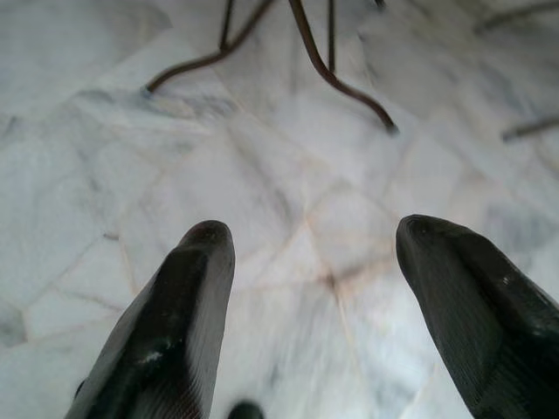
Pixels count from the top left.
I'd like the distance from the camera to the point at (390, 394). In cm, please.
Roughly 66.5 cm
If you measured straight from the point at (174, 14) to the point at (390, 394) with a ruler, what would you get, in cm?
Roughly 108.8 cm
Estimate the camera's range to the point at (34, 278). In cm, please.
Roughly 70.0 cm
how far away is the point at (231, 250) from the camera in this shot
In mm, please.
Roughly 99 mm
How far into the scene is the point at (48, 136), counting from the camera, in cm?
Roughly 84.4 cm
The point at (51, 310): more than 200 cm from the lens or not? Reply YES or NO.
NO
